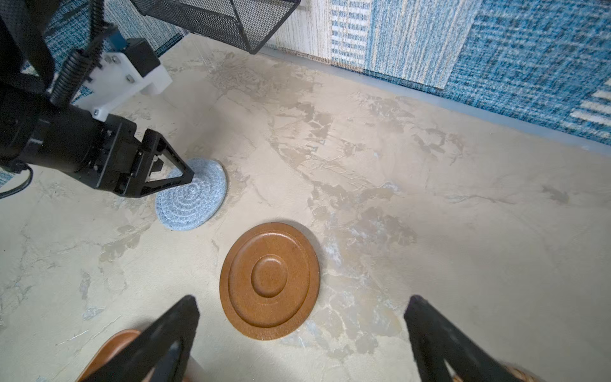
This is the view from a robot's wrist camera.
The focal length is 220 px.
The wooden coaster located at (270,273) sits 23.2 centimeters from the camera.
The real width of the wooden coaster located at (270,273) is roughly 10.9 centimeters.
